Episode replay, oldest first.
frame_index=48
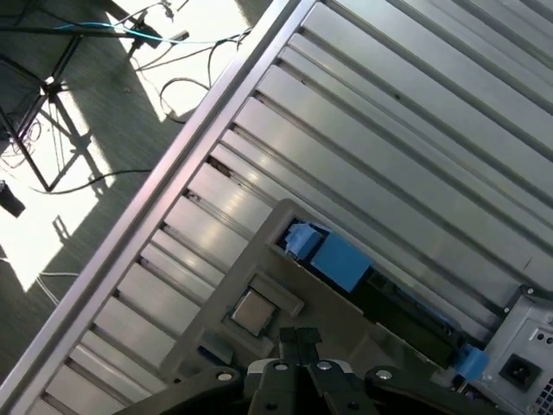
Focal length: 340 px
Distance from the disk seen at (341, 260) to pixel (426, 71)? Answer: 26.6 centimetres
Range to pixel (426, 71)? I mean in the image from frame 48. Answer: 34.6 centimetres
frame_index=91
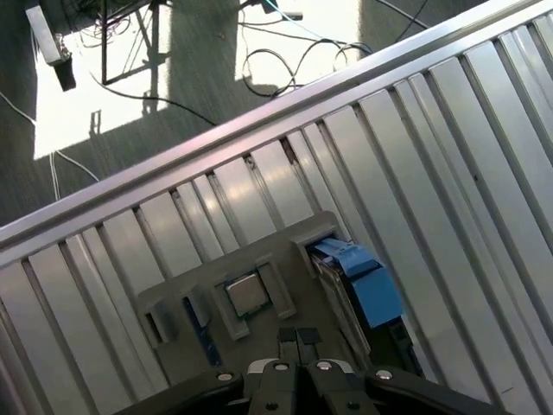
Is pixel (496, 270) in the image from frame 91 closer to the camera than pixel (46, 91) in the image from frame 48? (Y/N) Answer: Y
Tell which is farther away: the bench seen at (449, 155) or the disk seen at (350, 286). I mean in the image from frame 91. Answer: the bench
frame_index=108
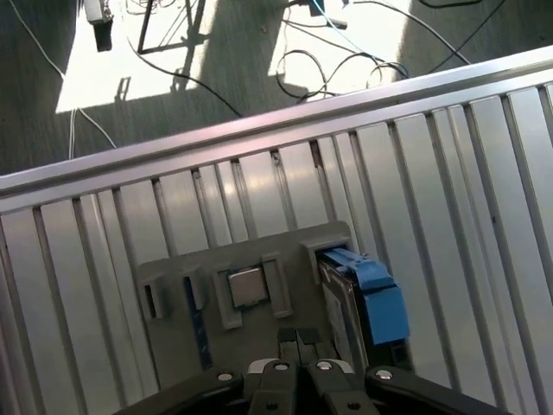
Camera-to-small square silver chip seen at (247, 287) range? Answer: 31.7 centimetres
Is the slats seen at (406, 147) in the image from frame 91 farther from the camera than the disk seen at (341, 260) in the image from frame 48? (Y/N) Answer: Y
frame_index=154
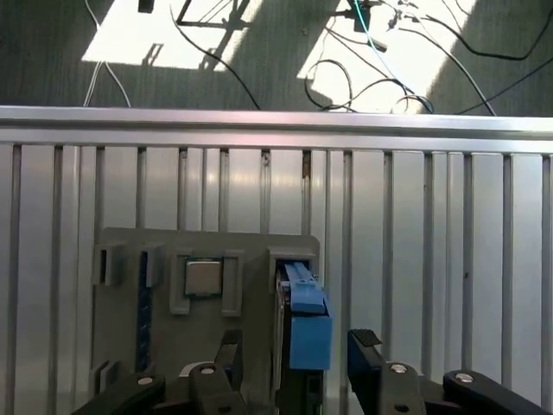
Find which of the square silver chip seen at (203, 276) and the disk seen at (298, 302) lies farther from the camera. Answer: the square silver chip
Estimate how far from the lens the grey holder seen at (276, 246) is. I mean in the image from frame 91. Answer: 32.7 centimetres
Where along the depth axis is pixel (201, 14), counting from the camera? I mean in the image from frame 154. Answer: 117.9 centimetres
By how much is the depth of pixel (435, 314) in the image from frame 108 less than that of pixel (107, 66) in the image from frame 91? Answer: 84.2 centimetres
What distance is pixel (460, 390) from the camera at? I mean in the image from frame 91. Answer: 33.5 centimetres
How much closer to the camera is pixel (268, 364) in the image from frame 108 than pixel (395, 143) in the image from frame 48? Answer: 22.7 centimetres
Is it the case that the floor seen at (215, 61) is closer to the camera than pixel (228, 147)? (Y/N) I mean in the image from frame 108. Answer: N
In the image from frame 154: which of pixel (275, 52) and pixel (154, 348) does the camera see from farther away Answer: pixel (275, 52)
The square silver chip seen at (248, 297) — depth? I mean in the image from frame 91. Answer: 31.7 centimetres
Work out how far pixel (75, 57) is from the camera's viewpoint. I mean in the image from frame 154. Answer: 117.5 centimetres
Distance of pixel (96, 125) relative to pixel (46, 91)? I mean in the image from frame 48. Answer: 20.2 centimetres
